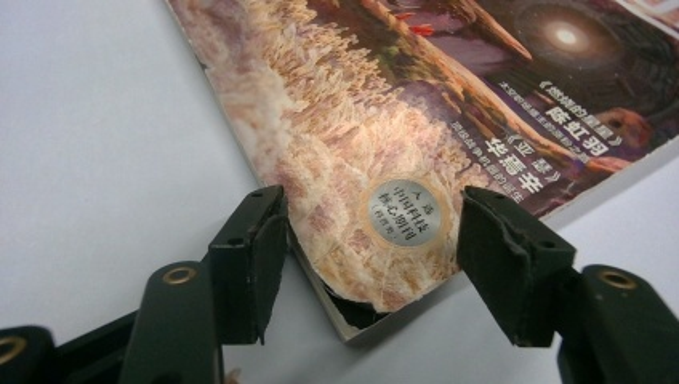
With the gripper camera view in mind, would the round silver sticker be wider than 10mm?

Yes.

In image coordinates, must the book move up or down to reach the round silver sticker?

down

